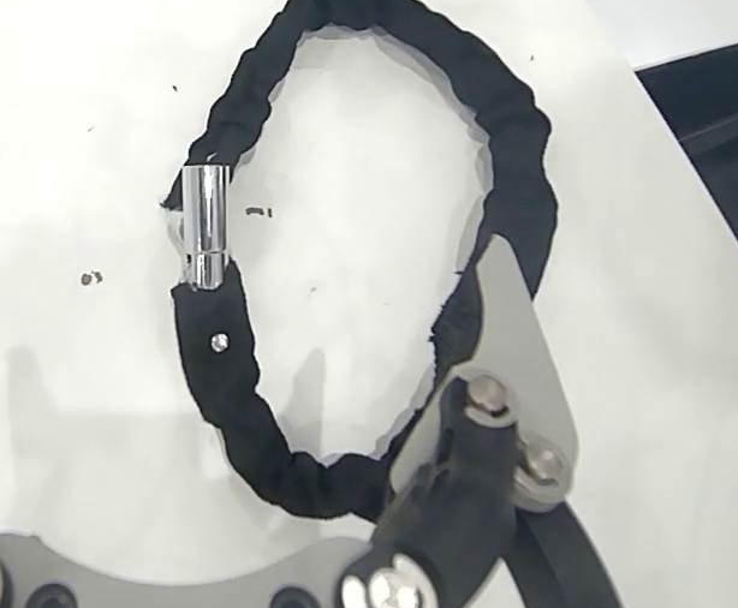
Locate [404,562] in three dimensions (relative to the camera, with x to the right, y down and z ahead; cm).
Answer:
(0.3, 2.8, 7.0)

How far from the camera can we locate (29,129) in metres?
0.237

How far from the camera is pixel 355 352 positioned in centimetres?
25.3

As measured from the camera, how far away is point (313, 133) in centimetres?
27.4

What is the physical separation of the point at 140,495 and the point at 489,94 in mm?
231

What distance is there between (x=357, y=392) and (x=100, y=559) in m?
0.117

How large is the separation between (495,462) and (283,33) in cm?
23.8

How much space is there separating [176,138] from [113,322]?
93mm

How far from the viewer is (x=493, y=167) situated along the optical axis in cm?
28.2

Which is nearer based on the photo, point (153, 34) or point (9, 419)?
point (9, 419)

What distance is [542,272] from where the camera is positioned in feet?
0.864

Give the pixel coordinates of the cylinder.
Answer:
(203,227)

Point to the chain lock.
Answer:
(506,130)

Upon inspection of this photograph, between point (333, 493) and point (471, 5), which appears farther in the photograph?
point (471, 5)

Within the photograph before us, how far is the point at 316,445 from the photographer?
239mm

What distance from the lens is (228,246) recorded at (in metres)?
0.227

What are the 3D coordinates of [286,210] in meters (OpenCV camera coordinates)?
(-0.035, -0.041, 0.261)

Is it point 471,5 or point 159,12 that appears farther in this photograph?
point 471,5

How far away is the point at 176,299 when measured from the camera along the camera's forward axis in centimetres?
22.5
